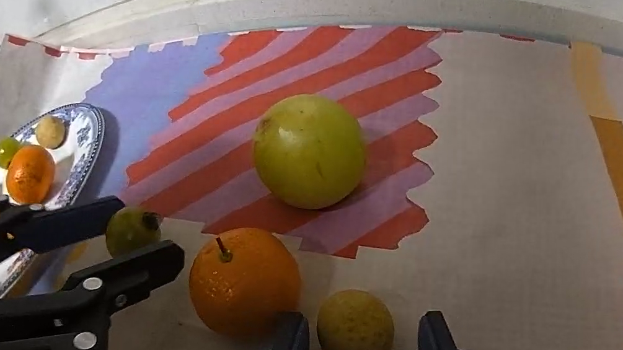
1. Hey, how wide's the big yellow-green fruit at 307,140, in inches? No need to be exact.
Maybe 2 inches.
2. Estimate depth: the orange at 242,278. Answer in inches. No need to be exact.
I'd estimate 5 inches.
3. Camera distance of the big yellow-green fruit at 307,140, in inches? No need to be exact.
The big yellow-green fruit at 307,140 sits about 6 inches away.
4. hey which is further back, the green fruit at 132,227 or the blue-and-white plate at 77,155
The blue-and-white plate is the more distant one.
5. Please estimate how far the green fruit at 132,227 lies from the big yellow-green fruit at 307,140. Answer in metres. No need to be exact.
Roughly 0.09 metres.
